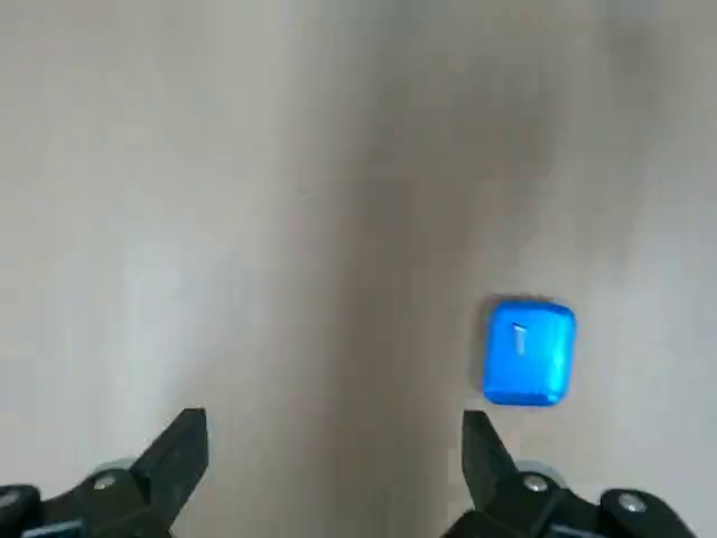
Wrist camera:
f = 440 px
- Give the distance from the end effector fingertips to the screw located at <629, 501>. (Unit: centimetres) No need to be exact.
- Roughly 9 centimeters
